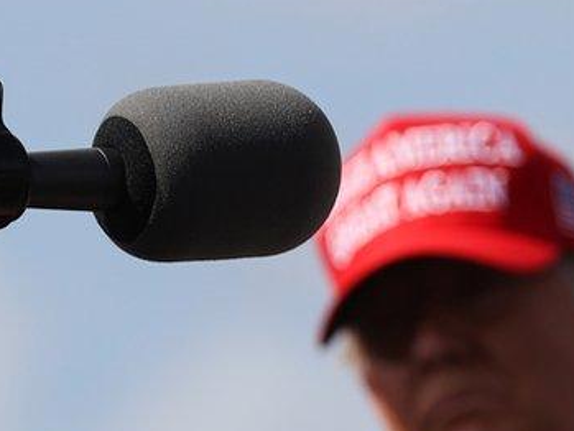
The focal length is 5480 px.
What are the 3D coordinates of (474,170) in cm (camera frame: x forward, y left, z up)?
(1502, -51, 12)

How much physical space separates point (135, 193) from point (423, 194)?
8.80 metres

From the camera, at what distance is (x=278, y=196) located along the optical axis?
245 inches

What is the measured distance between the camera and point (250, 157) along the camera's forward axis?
20.3 ft

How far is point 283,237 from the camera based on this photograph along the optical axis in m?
6.24

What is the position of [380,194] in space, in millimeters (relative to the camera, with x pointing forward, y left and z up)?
(14891, -255, 56)

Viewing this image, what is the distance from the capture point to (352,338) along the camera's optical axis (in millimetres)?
14798

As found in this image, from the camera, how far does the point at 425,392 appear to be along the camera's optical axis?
569 inches

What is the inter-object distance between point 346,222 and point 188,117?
8734 mm

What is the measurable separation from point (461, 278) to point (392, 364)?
29cm

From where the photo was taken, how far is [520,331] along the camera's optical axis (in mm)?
14508

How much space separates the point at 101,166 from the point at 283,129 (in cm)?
37

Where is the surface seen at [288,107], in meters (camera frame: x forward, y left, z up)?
(6.36, 0.00, 0.12)

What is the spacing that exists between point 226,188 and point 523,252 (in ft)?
27.7

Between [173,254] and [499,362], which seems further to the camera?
[499,362]

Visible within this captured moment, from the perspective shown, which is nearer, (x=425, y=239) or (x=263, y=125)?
(x=263, y=125)

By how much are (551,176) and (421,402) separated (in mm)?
913

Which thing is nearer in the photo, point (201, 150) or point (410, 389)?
point (201, 150)

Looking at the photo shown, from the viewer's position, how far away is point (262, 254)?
20.4ft

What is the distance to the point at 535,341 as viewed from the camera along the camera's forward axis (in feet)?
47.6

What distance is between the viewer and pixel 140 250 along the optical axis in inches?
237
